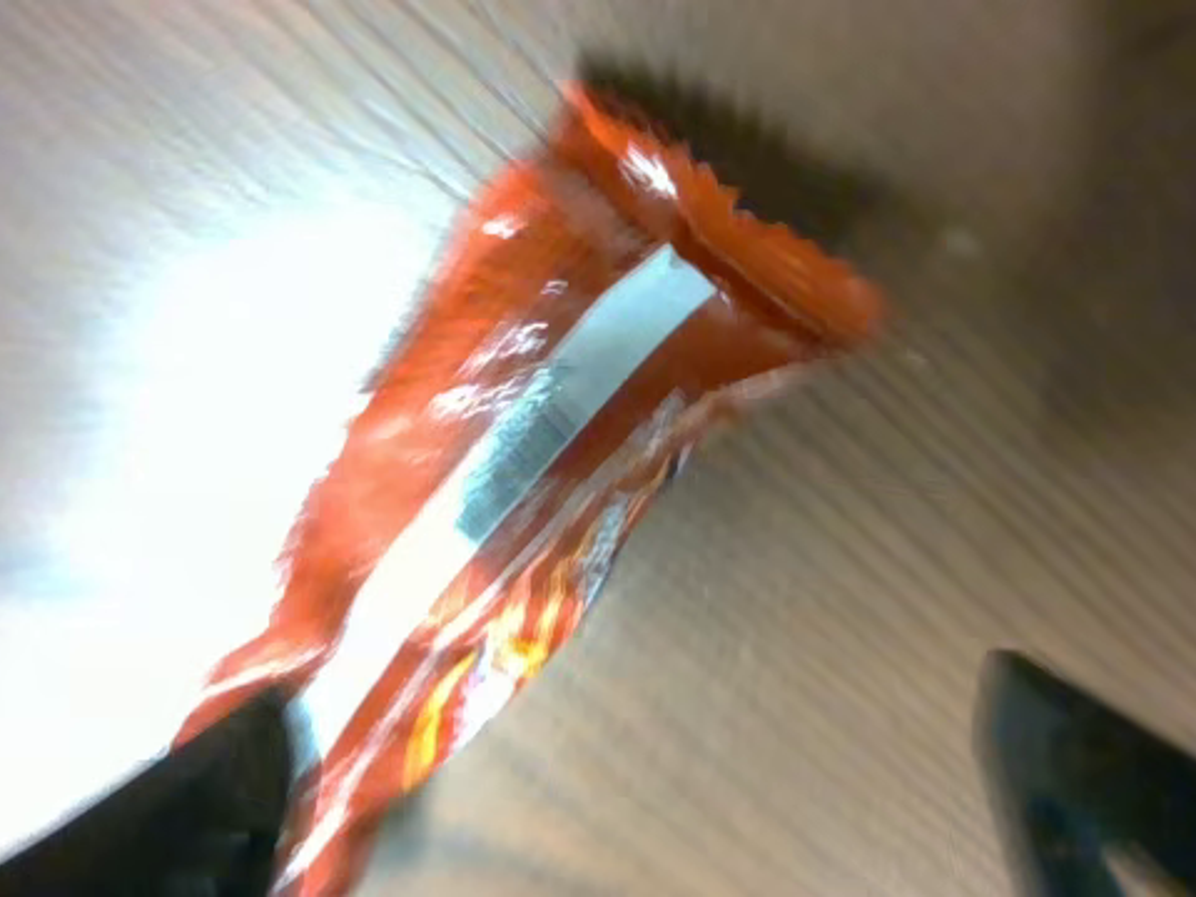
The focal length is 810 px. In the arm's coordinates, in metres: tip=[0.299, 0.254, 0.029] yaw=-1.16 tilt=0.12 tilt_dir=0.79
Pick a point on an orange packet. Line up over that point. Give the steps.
Orange packet: at (631, 307)
Where the gripper would land: (632, 570)
Offset right in the picture ≈ 0.000 m
Offset up in the picture ≈ 0.046 m
Picture right, in the arm's axes = (cos(yaw), sin(yaw)) = (cos(-1.16), sin(-1.16)) = (0.399, -0.917)
Picture up, in the arm's axes = (-sin(yaw), cos(yaw)) = (0.917, 0.399)
Move = offset right × picture right + offset up × picture up = 0.000 × (0.399, -0.917) + 0.046 × (0.917, 0.399) = (0.042, 0.018) m
New position = tip + move = (0.299, 0.254) + (0.042, 0.018) = (0.341, 0.272) m
Distance to move = √(0.042² + 0.018²) = 0.046 m
Lined up already (within 0.02 m)? 0.046 ≥ 0.02, so no
